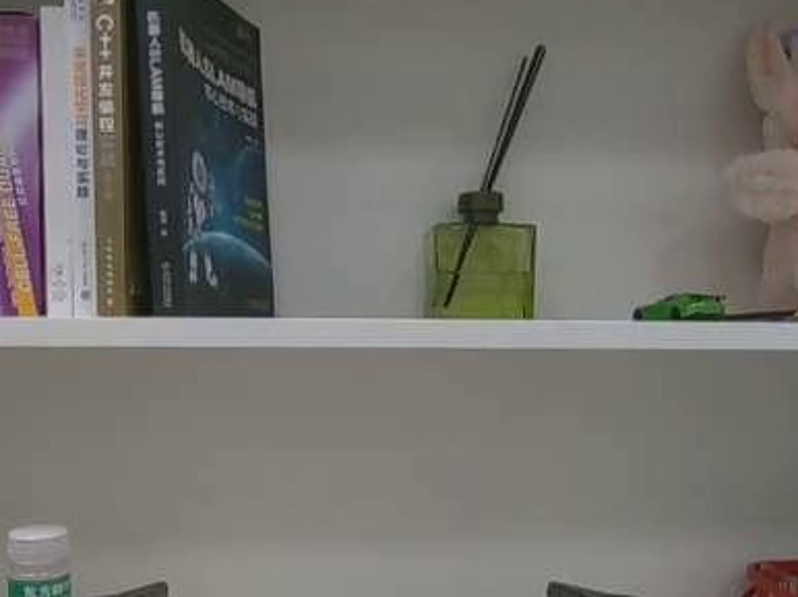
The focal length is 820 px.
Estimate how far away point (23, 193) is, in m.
0.550
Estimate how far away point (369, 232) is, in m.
0.743
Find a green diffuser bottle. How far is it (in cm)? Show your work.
Position in the image: (482, 281)
Opposite edges: (428, 255), (534, 255)
Size in pixels = 534 − 428 = 106 px
Physical size ≈ 9.3 cm
Depth = focal length × physical size ÷ size in pixels = 820 × 9.3 ÷ 106 = 71.9 cm
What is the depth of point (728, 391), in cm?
78.8
